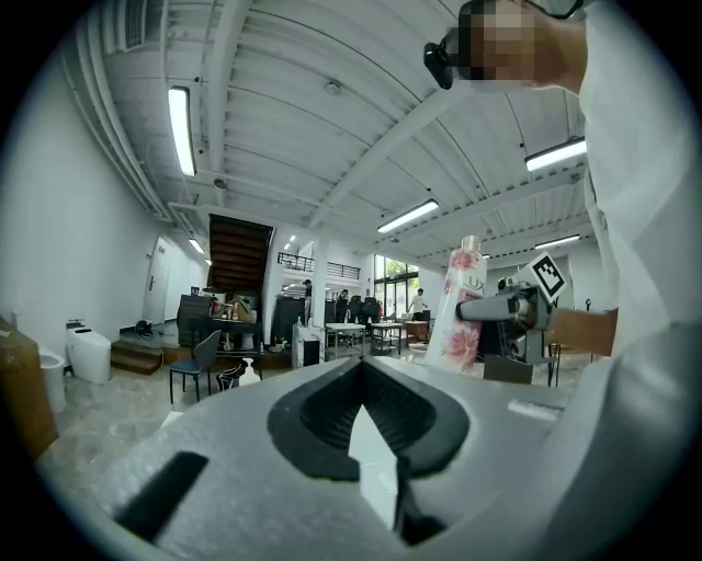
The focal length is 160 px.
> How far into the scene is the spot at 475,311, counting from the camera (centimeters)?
17.2 centimeters
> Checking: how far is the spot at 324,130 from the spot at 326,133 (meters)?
0.035 meters
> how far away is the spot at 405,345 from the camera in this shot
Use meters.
4.320 meters
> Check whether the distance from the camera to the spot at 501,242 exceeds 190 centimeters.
Yep
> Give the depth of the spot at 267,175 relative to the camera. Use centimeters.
203.1 centimeters
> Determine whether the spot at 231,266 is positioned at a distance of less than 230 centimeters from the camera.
Nope
